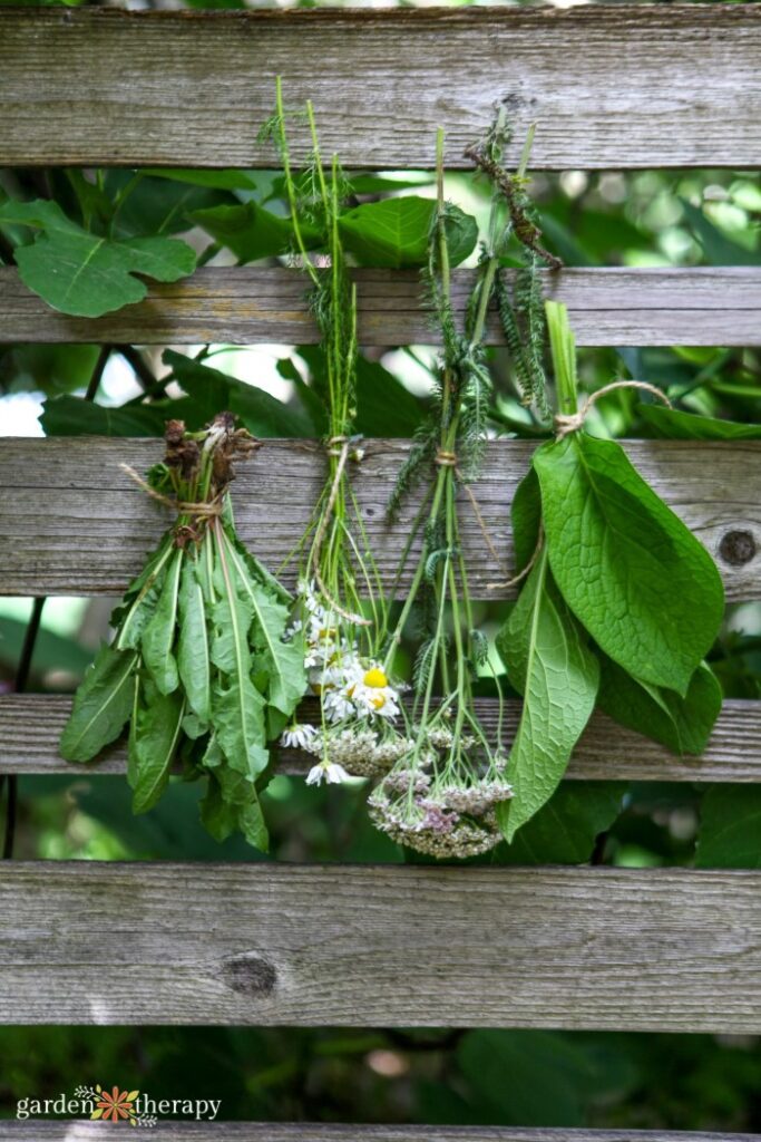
[request] depth of the dandelion leaf bundle at (194, 650)
Measure in meters. Tell me briefly.
[reply] 0.845m from the camera.
[request] In three-dimensional space, how far apart are the hanging herb bundle at (437, 596) and the drying herb stalk at (334, 516) in meters? Tell me briefly.
[reply] That's roughly 0.074m.
[request] Estimate the distance between the camera and point (392, 38). Measure in meters. Tell me briefly.
[reply] I'd say 0.902m.
[request] Looking at this photo, what's the depth of the drying herb stalk at (334, 516) in meters? Tell me briefly.
[reply] Maybe 0.892m.
